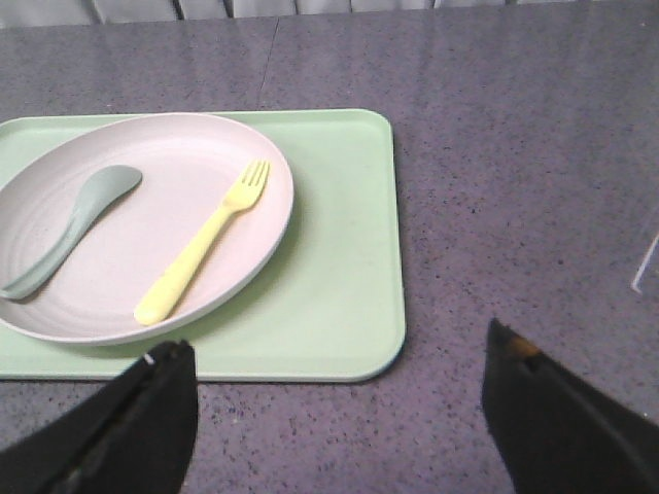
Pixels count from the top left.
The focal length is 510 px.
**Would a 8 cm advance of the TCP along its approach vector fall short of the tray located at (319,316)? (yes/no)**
Yes

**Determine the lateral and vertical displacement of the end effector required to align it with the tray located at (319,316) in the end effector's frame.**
0.9 cm left and 9.2 cm down

